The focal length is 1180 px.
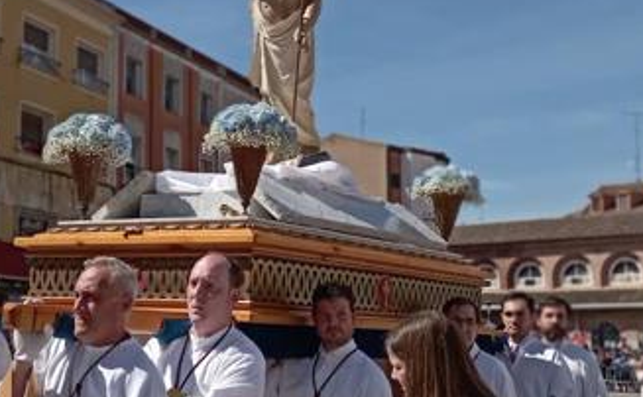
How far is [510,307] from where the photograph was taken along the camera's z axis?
756 centimetres

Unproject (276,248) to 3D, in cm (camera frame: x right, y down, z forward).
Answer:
(-21, 23, 543)

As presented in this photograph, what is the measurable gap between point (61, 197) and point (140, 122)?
406 cm

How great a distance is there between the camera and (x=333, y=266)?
594 cm

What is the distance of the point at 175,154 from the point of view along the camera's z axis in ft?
108

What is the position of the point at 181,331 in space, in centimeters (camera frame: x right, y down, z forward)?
(-58, 55, 488)

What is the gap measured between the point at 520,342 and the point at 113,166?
2.88 metres

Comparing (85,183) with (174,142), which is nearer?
(85,183)

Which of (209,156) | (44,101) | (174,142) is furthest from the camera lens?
(174,142)

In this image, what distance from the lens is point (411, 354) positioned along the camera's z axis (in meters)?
3.66

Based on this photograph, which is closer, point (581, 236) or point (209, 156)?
point (209, 156)

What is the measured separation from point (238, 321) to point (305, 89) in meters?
2.50

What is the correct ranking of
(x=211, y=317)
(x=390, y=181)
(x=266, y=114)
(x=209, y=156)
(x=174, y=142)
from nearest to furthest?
1. (x=211, y=317)
2. (x=266, y=114)
3. (x=209, y=156)
4. (x=174, y=142)
5. (x=390, y=181)

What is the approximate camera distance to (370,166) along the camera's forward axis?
4680 cm

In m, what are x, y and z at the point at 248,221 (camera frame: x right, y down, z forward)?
(-0.33, 0.10, 5.41)

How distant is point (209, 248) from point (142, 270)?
40 cm

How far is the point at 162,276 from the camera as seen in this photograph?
18.2 feet

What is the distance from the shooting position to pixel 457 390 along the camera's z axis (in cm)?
363

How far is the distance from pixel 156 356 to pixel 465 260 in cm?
317

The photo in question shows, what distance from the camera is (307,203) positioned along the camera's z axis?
246 inches

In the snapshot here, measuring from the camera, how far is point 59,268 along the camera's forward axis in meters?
5.79

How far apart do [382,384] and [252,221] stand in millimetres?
946

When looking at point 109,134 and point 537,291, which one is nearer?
point 109,134
